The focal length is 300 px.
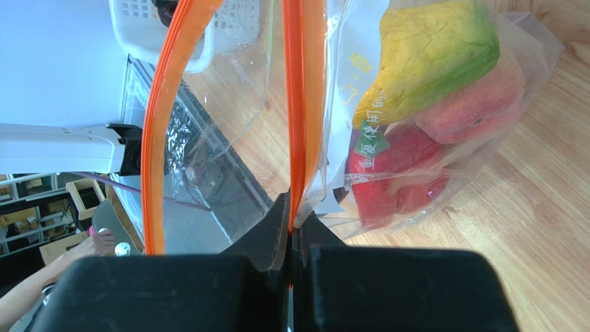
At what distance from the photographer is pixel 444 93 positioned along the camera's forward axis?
201 millimetres

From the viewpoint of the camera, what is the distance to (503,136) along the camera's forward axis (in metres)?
0.24

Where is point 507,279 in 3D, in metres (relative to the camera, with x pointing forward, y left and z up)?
(0.268, -0.197, -0.104)

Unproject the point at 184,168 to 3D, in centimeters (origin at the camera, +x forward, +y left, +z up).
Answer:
(60.8, 21.9, -0.7)

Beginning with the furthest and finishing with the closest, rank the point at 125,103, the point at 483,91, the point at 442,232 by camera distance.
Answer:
the point at 125,103 → the point at 442,232 → the point at 483,91

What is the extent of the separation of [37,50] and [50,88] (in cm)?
8.8

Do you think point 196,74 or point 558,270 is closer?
point 558,270

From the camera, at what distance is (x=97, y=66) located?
65.8 centimetres

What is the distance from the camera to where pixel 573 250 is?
0.762 ft

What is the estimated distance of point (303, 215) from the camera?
0.11m

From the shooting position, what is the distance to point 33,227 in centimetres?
367.1

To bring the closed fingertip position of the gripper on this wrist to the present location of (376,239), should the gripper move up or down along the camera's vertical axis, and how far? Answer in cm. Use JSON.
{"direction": "down", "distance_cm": 7.1}

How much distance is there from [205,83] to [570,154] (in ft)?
1.57

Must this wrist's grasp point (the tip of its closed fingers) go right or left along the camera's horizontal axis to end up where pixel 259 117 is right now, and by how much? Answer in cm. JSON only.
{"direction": "left", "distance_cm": 4.7}

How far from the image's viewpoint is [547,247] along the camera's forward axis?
9.54 inches

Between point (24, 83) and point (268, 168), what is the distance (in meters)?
0.55

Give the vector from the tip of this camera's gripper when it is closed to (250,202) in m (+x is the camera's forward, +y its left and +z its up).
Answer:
(0.355, 0.068, -0.047)

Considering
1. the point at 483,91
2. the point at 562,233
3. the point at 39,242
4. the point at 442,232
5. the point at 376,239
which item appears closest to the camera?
the point at 483,91

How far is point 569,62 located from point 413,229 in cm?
19.2

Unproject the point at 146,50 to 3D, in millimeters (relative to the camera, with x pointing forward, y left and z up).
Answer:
(410, 201, 160)

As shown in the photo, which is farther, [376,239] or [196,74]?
[196,74]

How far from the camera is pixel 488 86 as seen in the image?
0.20 metres

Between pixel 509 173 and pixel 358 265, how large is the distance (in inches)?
10.93

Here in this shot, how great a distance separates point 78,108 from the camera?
699 millimetres

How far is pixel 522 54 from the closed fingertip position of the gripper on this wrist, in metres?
0.20

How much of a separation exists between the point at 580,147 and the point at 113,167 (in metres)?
0.53
